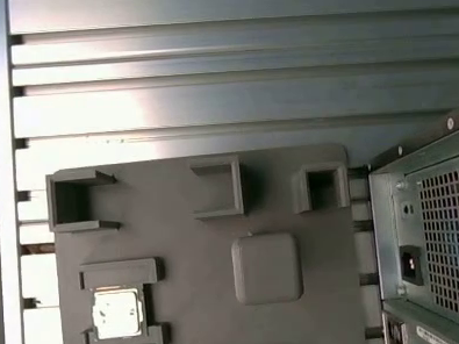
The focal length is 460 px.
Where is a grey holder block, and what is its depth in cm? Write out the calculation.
Position in the image: (69, 186)
Opposite edges: (79, 170), (84, 231)
Size in the image = sqrt((84 - 79)^2 + (231 - 170)^2) = 61 px
Physical size: about 4.1 cm
Depth = focal length * physical size / size in the image = 460 * 4.1 / 61 = 30.9 cm
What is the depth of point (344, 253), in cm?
33.9
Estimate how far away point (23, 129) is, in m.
0.344
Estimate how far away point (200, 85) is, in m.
0.347
